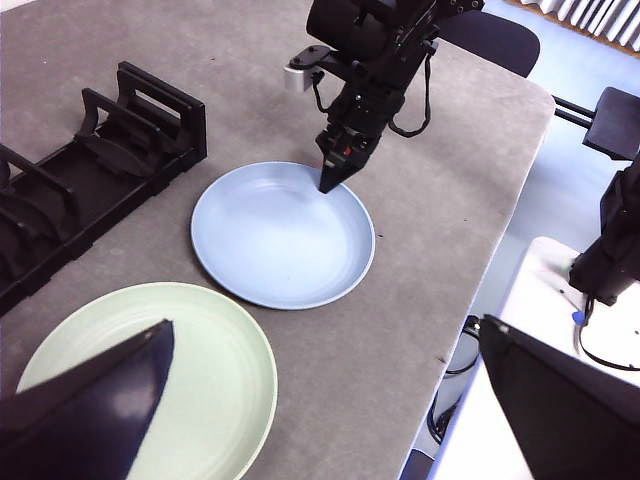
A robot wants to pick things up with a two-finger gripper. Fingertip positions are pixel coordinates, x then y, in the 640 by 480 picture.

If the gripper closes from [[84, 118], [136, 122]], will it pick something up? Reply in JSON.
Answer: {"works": false, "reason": "slips"}

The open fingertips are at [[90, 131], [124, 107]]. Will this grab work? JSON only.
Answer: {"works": true}

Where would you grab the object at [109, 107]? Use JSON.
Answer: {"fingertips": [[90, 132], [151, 119]]}

